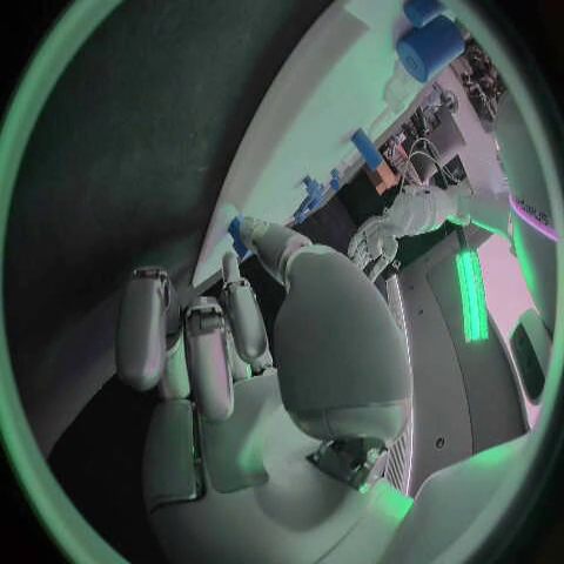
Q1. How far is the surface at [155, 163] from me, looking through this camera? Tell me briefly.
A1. Estimated at 4.4cm.

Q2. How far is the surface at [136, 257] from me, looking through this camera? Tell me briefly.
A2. Estimated at 7.1cm.

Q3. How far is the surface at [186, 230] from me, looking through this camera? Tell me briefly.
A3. Estimated at 9.6cm.

